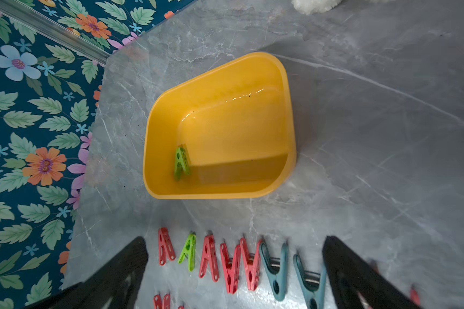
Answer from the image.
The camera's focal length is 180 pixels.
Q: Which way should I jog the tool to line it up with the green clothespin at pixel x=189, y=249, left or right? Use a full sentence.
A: Measured against the claw, the green clothespin at pixel x=189, y=249 lies left.
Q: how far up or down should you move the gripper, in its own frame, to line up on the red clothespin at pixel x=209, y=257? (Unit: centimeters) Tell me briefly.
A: Move 17.2 centimeters down.
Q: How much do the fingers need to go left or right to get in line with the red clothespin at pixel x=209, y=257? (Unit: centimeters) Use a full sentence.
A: The side offset from the fingertips to the red clothespin at pixel x=209, y=257 works out to 3.2 centimeters to the left.
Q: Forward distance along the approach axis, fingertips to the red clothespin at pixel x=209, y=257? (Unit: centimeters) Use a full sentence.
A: The gripper's remaining advance to be level with the red clothespin at pixel x=209, y=257 is 10.5 centimeters.
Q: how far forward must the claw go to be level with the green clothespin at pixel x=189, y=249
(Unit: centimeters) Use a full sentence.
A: The forward distance from the fingertips along the gripper's axis to the green clothespin at pixel x=189, y=249 is 12.7 centimeters.
